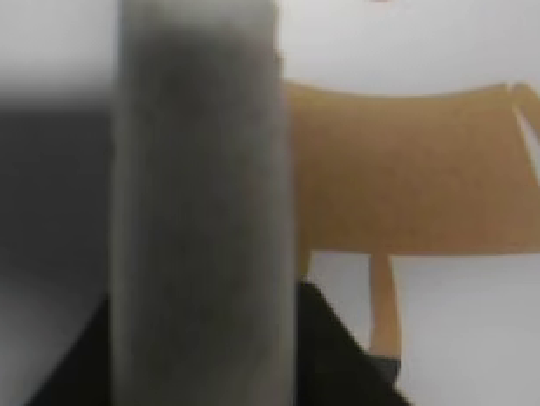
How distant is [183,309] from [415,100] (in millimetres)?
51

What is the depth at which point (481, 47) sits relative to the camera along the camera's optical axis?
0.388 feet

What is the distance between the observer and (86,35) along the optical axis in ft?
0.372

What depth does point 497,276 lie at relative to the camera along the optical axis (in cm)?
12.7

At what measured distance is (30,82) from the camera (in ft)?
0.376

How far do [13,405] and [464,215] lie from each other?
0.235ft

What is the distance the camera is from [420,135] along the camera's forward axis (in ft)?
0.395

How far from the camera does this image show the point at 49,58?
11.4 cm

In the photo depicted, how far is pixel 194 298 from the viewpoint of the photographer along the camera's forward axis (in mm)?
85

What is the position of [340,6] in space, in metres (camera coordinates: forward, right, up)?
(0.115, 0.009, 0.026)

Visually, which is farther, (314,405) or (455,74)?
(455,74)

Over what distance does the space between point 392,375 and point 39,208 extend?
57 mm

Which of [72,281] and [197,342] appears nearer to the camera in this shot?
[197,342]

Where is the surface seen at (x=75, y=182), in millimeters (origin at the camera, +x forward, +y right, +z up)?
(118, -27, 3)

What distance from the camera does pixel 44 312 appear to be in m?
0.123

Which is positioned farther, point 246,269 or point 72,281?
point 72,281

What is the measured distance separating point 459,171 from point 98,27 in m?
0.054

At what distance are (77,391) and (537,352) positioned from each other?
0.072 metres

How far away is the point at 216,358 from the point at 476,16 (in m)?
0.061

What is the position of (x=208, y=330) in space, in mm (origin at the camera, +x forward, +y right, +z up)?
(85, -6, -13)

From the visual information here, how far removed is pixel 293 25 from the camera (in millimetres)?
115
